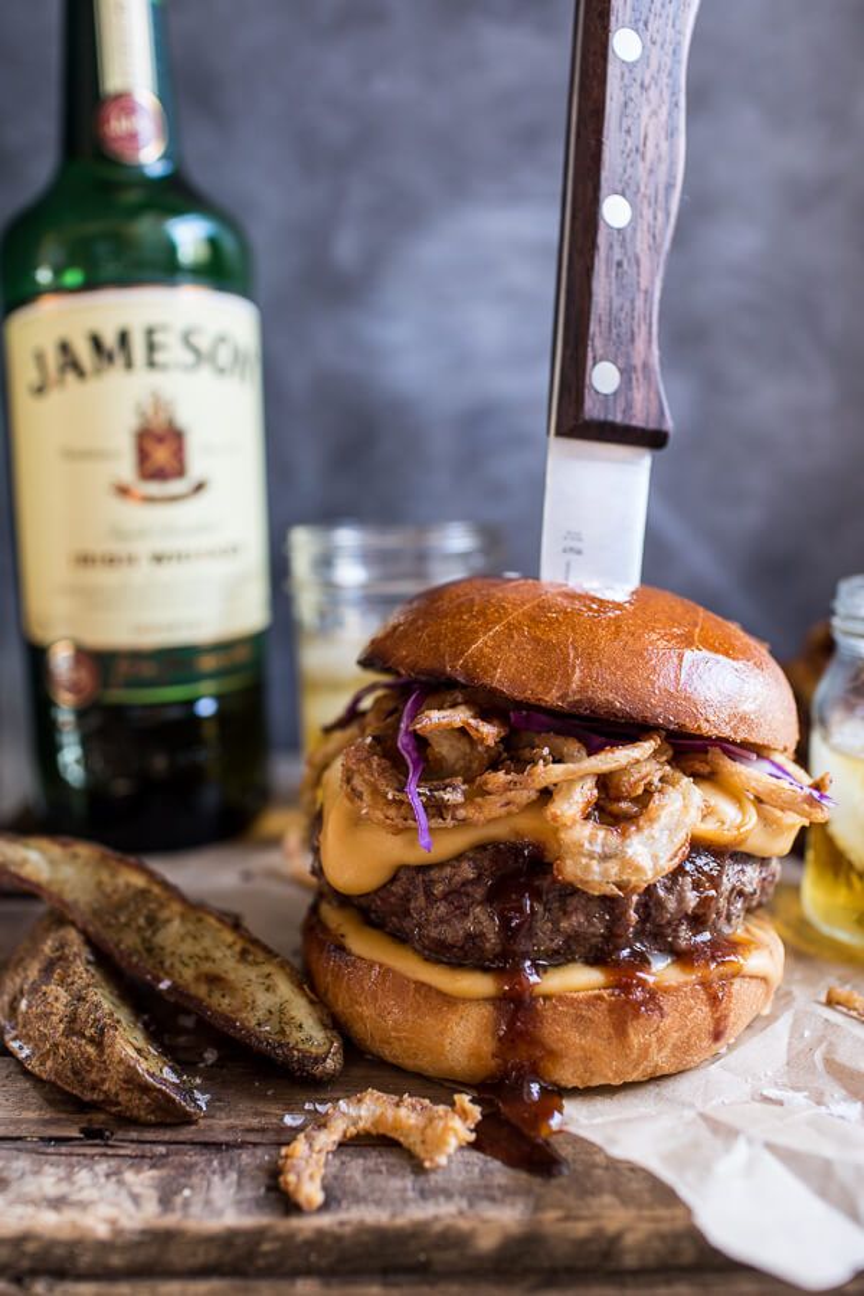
Prompt: camera to the spot at pixel (190, 562) longer than camera to the fried onion piece on board at pixel (383, 1122)?
Response: Yes

Prompt: Report the depth value at the toasted brioche bun at pixel (555, 1018). Use centimeters. Just the number.
Response: 35.9

Prompt: how far is the beef patty at pixel (558, 912) from the top bun at pixel (594, 658) in real life
Use centimeters. Just the number.
Response: 5.8

Prompt: What's the range from the camera to the beef patty? Use centimeters. Just the number.
Response: 36.3

